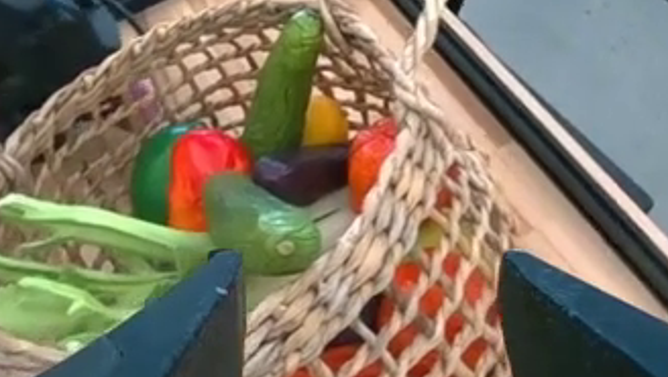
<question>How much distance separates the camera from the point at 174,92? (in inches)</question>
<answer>~18.9 inches</answer>
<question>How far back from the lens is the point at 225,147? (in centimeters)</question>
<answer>~42.7 centimeters</answer>
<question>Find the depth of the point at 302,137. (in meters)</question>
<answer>~0.464 meters</answer>
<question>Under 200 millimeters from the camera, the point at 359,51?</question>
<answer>no</answer>
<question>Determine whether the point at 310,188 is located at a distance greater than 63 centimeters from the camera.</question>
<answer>no</answer>
